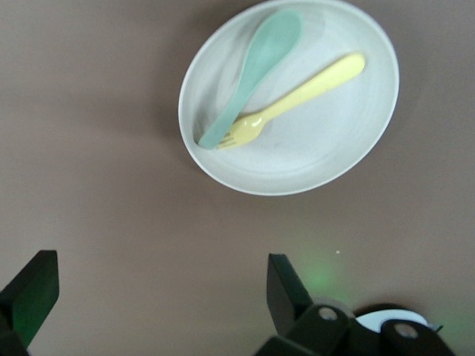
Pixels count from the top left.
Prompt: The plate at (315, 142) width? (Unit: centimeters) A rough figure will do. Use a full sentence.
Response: The breadth of the plate at (315, 142) is about 20 cm.

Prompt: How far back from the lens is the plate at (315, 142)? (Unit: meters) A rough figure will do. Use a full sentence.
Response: The depth of the plate at (315, 142) is 0.37 m.

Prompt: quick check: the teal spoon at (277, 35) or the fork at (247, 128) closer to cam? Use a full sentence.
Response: The teal spoon at (277, 35) and the fork at (247, 128) differ in depth, and the closer of them is the teal spoon.

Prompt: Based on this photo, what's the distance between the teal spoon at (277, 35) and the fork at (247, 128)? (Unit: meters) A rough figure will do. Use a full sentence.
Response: As the crow flies, the teal spoon at (277, 35) to the fork at (247, 128) is 0.09 m.

